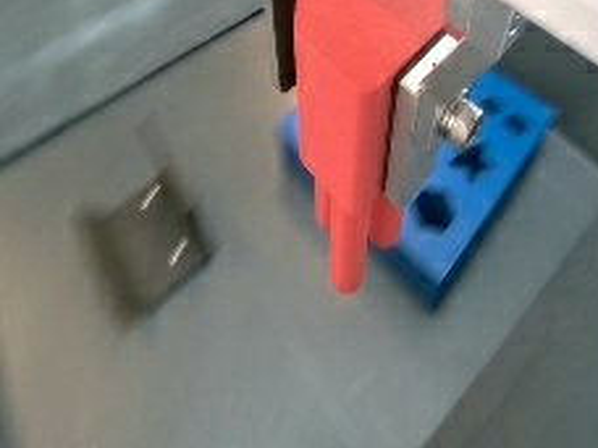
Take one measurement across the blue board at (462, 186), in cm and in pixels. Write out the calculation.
Real size ~ 23.1 cm
Edge pixels: (406, 280), (521, 89)
Size in the image = sqrt((521 - 406)**2 + (280 - 89)**2) = 223 px
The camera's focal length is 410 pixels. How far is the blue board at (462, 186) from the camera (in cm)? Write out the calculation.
Distance from the camera = focal length * real size / size in the image = 410 * 23.1 / 223 = 42.5 cm
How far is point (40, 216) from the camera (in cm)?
49.3
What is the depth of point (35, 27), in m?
0.545
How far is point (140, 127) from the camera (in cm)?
55.7
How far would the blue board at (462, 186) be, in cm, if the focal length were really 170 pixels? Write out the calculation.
Distance from the camera = focal length * real size / size in the image = 170 * 23.1 / 223 = 17.6 cm
